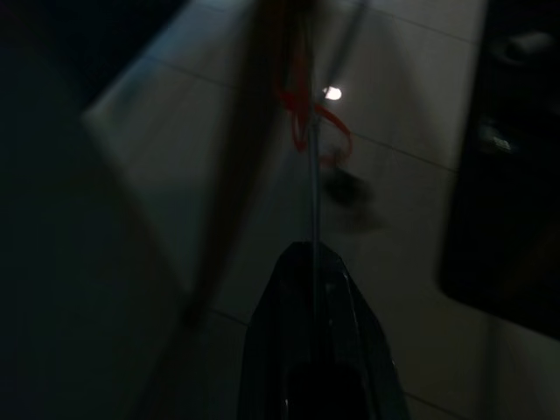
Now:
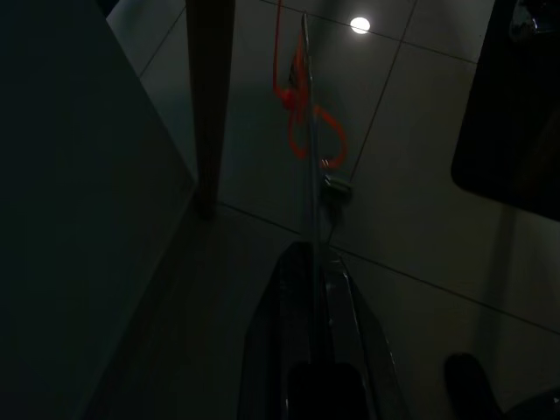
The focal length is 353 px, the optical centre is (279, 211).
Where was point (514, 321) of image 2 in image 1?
out of view
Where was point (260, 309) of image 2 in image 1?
on the gripper
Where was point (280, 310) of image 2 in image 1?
on the gripper
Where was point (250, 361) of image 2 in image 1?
on the gripper
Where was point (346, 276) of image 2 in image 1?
on the gripper
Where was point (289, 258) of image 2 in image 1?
on the gripper
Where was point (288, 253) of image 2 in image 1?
on the gripper
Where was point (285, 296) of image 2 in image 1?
on the gripper
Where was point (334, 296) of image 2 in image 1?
on the gripper
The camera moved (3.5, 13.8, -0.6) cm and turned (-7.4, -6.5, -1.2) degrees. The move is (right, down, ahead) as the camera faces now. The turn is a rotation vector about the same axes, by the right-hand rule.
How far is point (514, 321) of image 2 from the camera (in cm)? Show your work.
Same point in image 1: out of view, so can't triangulate
Depth ≈ 68.3 cm
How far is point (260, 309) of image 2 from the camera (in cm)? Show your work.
Same point in image 1: it moves with the camera, so can't triangulate
Depth ≈ 8.0 cm
